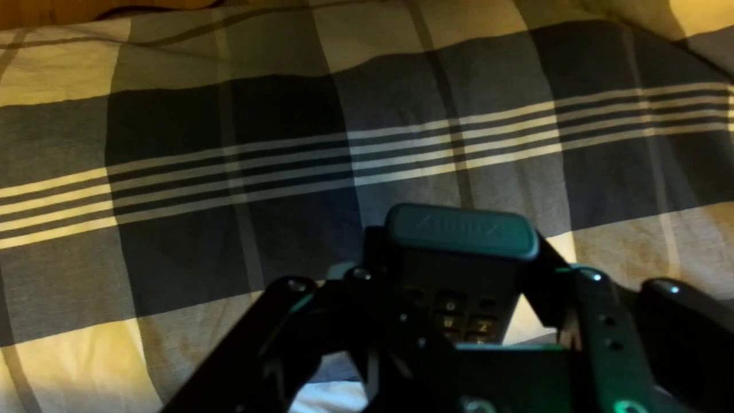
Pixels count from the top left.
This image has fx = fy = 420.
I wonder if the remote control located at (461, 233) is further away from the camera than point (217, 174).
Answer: no
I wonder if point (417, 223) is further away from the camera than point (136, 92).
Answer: no
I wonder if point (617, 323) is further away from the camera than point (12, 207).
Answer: no
